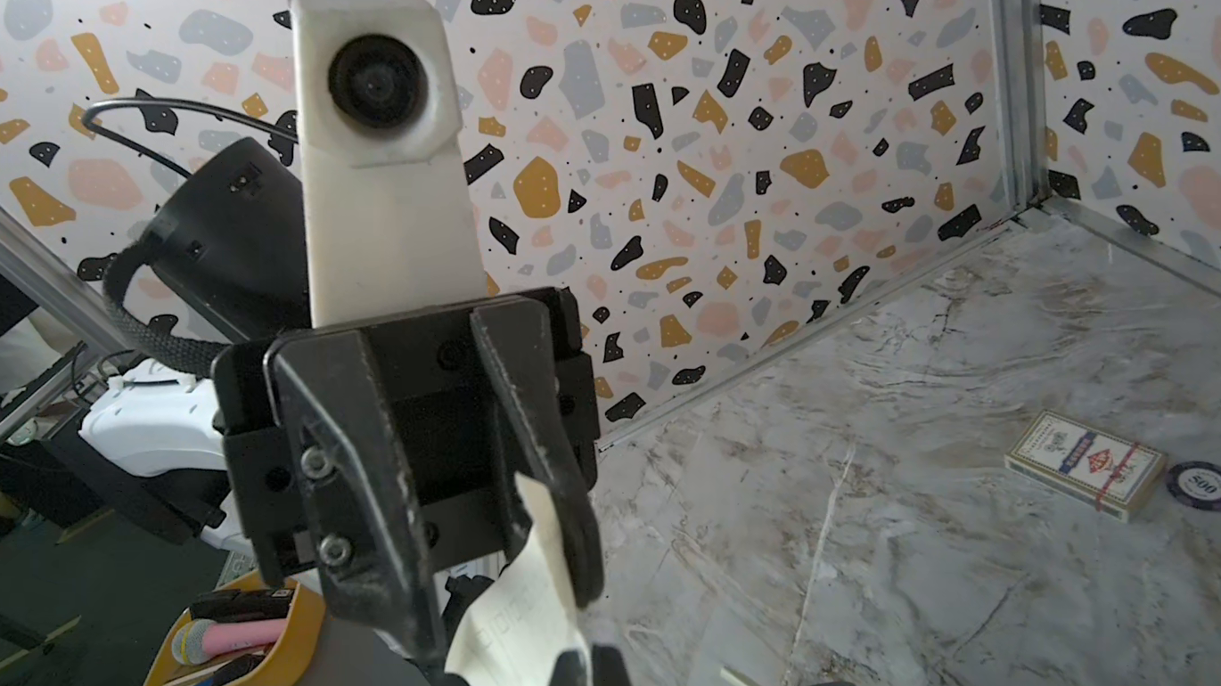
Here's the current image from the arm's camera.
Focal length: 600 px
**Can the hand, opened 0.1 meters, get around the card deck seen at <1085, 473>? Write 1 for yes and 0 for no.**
1

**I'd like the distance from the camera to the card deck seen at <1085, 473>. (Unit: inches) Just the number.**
18.9

